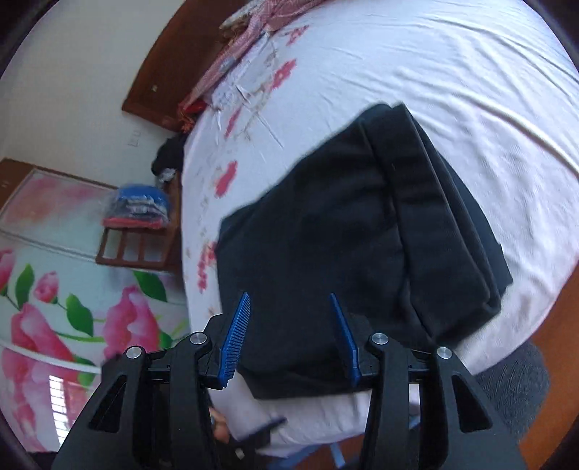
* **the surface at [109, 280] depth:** 118.2 centimetres
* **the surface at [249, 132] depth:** 49.5 centimetres
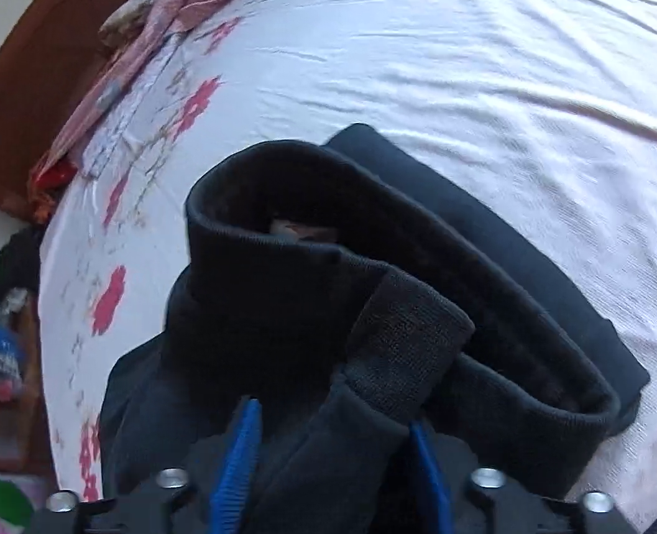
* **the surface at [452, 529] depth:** 5.6 centimetres
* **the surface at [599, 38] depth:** 17.8 centimetres
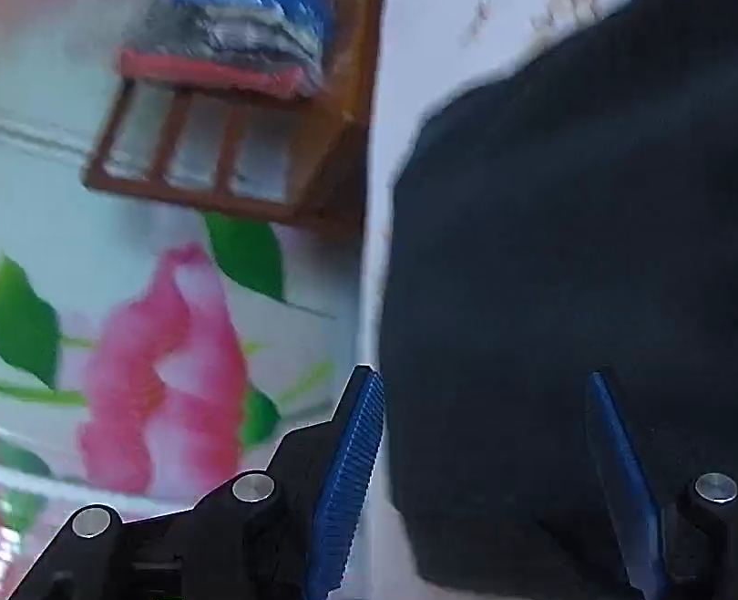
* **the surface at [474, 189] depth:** 23.9 centimetres
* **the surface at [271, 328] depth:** 143.5 centimetres
